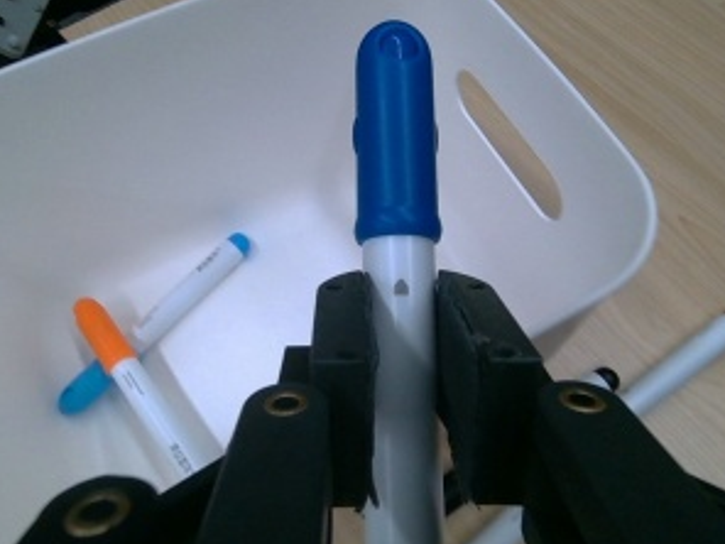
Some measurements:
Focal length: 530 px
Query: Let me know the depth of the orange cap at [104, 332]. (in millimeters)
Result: Its depth is about 277 mm.
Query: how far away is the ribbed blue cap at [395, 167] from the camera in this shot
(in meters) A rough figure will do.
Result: The depth is 0.11 m.
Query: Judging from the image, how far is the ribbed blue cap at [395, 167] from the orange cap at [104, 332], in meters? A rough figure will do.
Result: Somewhere around 0.22 m.
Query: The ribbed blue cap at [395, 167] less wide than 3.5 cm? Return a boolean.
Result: True
